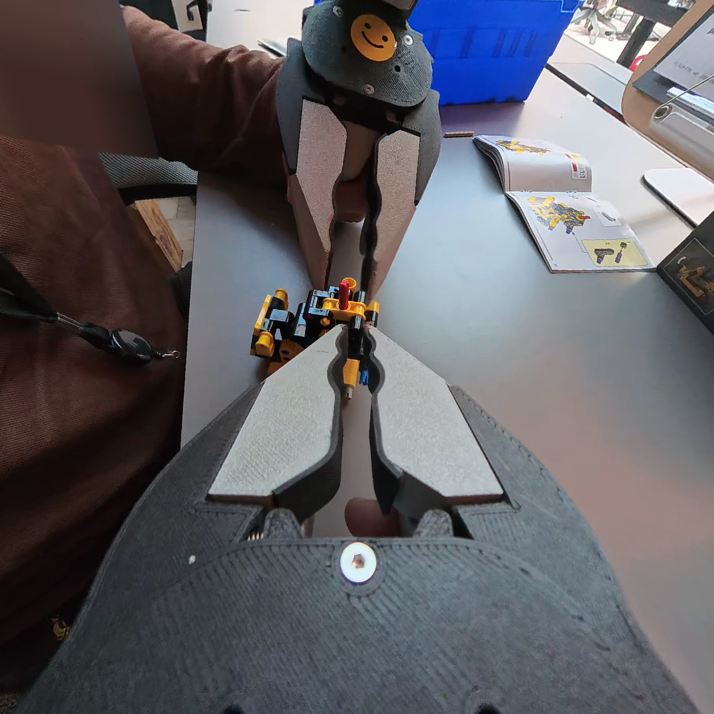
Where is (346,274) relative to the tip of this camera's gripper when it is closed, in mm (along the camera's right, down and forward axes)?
(-8, -53, 90)

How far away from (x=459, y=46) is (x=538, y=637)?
54.0 cm

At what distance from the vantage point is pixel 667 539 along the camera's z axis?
6.17 inches

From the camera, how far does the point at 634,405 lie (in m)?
0.197

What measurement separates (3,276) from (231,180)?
0.209 metres

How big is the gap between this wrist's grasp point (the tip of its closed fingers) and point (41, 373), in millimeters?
184

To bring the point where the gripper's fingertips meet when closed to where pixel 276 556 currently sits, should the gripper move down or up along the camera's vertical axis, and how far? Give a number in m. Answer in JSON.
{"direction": "down", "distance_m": 0.048}

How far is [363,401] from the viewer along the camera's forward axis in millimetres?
187

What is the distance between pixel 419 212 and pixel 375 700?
0.321 m

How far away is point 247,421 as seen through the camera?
0.269 feet

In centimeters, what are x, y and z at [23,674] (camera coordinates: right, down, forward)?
(-26.8, 25.5, 24.1)

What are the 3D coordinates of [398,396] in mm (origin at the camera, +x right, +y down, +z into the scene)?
(13, 12, 91)

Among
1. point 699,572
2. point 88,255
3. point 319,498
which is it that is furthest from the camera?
point 88,255

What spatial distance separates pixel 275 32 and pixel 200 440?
2.572 ft

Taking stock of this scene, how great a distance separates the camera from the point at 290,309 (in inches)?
8.72

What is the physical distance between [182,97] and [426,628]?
1.219ft

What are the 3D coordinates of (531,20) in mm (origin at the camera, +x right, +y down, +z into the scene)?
(211, -408, 363)

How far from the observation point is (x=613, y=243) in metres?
0.281

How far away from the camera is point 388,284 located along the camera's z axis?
240 millimetres

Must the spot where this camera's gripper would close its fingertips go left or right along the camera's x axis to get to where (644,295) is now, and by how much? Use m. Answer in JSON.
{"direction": "right", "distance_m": 0.242}

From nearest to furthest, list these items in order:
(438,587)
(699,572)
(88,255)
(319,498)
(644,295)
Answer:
(438,587), (319,498), (699,572), (88,255), (644,295)

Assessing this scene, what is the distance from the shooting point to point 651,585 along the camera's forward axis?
14.6 centimetres

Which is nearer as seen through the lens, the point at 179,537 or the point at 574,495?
the point at 179,537

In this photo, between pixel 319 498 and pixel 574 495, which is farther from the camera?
pixel 574 495

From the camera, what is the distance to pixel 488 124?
0.406 m

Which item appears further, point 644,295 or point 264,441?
point 644,295

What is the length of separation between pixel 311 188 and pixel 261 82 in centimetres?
16.8
